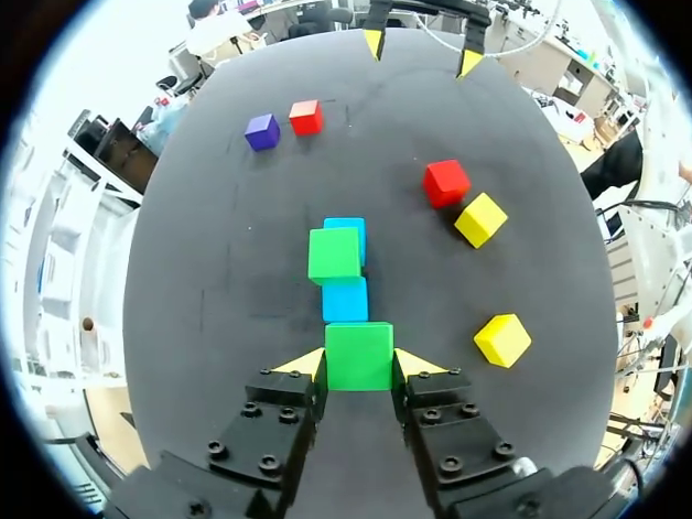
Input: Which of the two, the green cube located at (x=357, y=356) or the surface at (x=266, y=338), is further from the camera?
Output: the surface at (x=266, y=338)
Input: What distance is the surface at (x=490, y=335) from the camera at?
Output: around 14.2 cm
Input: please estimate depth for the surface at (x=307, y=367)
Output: around 8.6 cm
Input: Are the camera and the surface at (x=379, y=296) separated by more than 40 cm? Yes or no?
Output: no
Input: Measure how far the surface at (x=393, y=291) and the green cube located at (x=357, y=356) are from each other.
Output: around 9.6 cm
